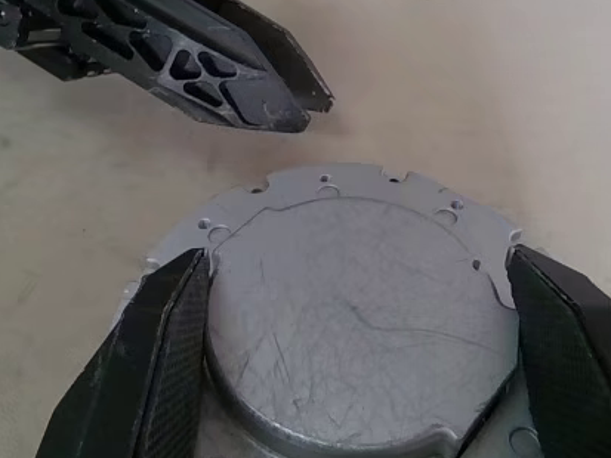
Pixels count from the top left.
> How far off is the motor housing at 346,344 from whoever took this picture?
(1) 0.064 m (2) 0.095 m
2
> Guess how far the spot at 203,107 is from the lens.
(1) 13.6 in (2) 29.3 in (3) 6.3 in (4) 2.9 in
3
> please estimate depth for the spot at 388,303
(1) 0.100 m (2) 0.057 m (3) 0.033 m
1
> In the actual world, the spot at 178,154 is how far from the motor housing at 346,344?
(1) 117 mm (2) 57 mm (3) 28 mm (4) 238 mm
1
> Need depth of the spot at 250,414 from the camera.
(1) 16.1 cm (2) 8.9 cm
2
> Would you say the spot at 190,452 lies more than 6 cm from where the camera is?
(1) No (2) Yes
2
